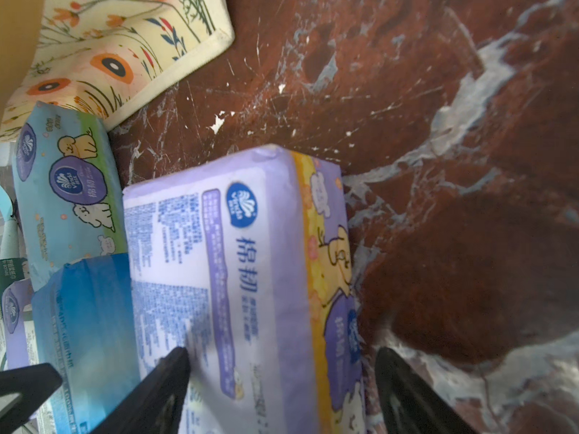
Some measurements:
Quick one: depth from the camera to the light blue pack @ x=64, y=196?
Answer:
approximately 185 mm
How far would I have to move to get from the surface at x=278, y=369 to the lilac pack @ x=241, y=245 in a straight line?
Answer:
approximately 36 mm
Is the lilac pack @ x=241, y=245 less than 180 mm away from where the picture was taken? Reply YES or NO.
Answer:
YES
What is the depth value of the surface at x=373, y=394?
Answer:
approximately 116 mm
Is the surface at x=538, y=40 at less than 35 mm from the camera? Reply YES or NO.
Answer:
NO
